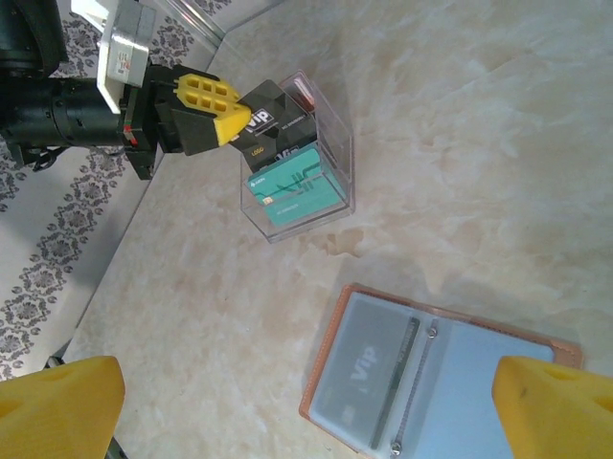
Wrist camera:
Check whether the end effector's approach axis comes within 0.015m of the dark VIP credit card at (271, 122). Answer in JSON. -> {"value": false}
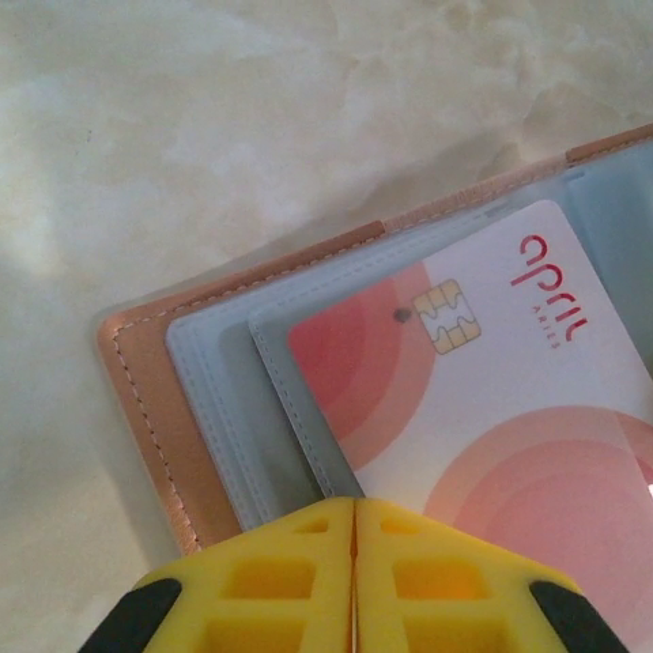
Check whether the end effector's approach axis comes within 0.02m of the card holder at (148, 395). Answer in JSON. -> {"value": false}
